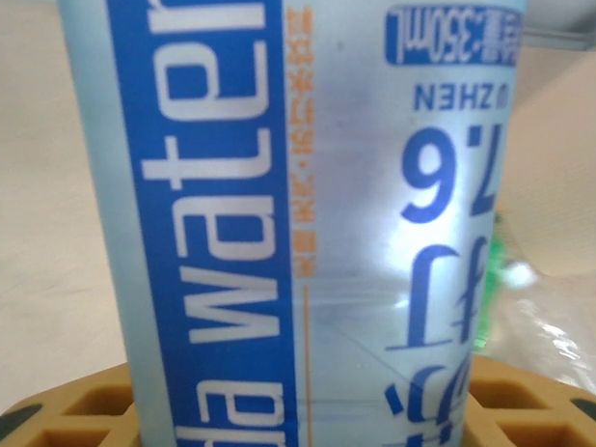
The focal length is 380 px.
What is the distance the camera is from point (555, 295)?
442 millimetres

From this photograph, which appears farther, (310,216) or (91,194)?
(91,194)

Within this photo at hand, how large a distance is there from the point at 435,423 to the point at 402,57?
0.045m

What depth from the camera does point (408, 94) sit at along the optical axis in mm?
38

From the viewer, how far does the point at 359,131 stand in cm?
3.9

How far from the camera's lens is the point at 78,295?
0.917 feet

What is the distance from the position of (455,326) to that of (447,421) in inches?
0.62

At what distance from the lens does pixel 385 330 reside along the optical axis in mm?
43

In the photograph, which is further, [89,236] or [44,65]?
[44,65]

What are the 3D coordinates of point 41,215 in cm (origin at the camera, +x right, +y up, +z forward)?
(-19.8, 0.6, 28.7)

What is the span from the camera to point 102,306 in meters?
0.283

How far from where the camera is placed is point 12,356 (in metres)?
0.255

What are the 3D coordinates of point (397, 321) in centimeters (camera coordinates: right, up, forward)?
(1.1, -1.1, 4.3)

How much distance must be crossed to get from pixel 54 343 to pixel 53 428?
0.253 meters

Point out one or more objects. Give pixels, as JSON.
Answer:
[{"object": "water bottle", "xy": [301, 224]}]

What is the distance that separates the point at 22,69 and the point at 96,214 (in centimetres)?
14.5

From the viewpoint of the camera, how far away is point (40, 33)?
32.9cm
